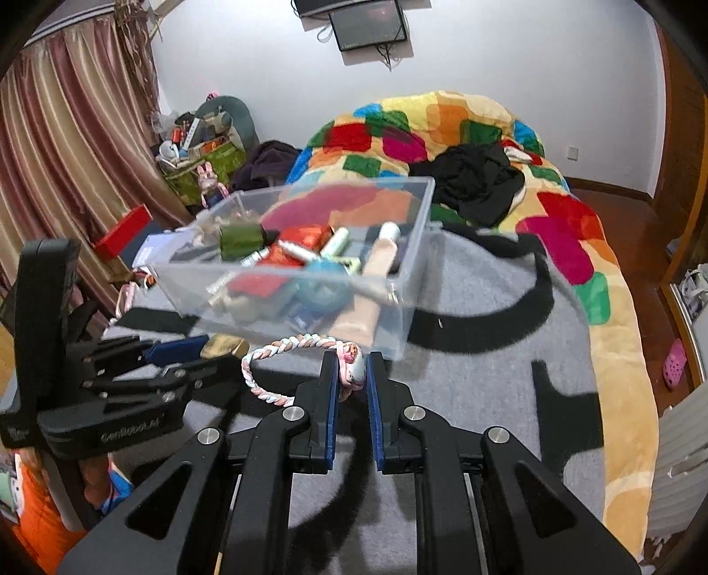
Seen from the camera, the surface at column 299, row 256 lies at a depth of 24.9 centimeters.
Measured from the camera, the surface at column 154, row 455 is 14.4 centimeters away.
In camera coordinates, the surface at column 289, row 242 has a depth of 26.2 centimeters.
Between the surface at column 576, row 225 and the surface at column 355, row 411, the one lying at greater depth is the surface at column 576, row 225.
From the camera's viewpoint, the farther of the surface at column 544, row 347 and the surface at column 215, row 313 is the surface at column 215, row 313.
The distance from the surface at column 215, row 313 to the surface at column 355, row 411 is 16.2 centimeters.
